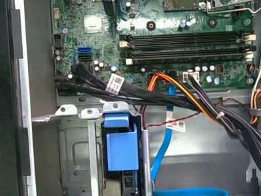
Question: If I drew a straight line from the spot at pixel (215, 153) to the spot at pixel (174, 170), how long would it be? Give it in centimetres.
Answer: 5.8 centimetres

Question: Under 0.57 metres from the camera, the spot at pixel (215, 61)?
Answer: yes

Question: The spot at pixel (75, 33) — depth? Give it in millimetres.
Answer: 316 millimetres

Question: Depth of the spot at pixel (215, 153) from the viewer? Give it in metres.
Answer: 0.335 metres

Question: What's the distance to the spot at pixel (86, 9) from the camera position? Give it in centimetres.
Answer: 31.7 centimetres

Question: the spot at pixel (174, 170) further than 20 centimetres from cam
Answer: yes

